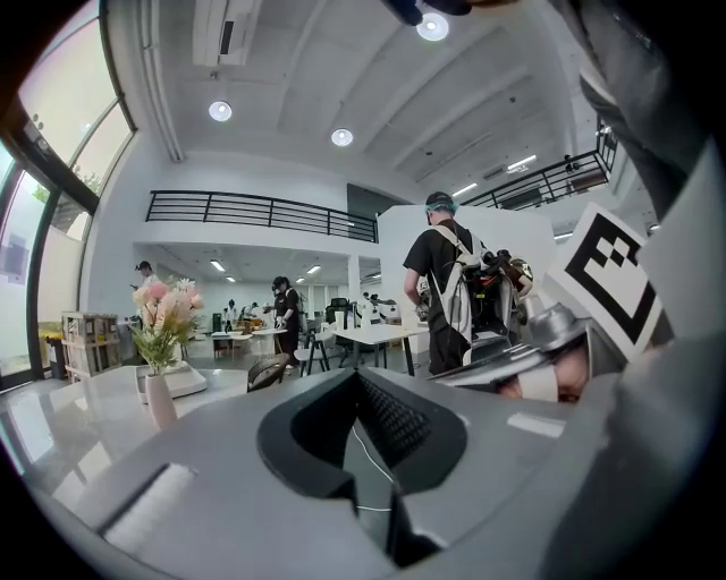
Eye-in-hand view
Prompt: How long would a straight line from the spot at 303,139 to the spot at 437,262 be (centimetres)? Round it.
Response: 575 cm

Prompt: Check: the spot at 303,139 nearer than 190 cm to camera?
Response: Nope

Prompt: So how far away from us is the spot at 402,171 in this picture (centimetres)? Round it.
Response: 576 cm

